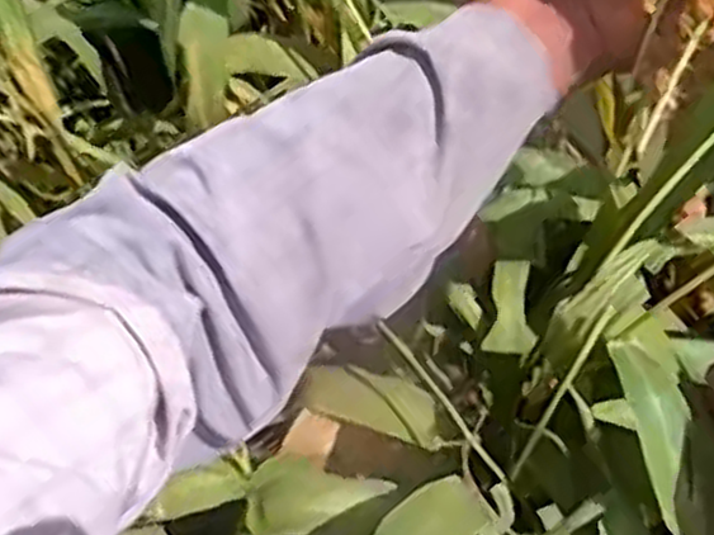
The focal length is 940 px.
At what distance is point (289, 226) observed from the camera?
0.380 meters

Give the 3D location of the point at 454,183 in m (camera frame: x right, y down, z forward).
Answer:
(0.042, -0.036, 0.398)

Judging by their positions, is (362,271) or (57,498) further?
(362,271)

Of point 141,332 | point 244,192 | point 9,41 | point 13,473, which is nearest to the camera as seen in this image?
point 13,473

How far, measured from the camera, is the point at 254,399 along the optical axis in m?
0.396

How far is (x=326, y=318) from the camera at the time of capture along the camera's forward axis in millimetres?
389

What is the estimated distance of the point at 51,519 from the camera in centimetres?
30.4

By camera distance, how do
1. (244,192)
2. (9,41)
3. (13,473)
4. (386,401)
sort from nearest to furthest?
1. (13,473)
2. (244,192)
3. (386,401)
4. (9,41)

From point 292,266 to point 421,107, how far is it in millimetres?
83

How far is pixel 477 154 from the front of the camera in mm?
400

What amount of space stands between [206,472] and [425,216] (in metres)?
0.175

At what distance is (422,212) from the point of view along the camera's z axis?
1.295 feet

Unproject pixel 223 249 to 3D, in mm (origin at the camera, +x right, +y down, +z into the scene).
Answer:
(-50, -8, 377)

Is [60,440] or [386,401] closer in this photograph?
[60,440]

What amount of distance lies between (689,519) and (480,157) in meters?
0.170

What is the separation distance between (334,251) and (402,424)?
14.4 centimetres

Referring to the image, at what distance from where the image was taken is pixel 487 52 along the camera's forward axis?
38.6cm

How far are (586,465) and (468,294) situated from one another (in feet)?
0.861

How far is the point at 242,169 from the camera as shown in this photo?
0.383 meters

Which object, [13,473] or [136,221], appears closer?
[13,473]

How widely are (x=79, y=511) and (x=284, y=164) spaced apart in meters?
0.144

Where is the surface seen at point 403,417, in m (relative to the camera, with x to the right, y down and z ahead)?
(0.026, 0.077, 0.496)

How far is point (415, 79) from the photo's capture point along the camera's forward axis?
1.270ft
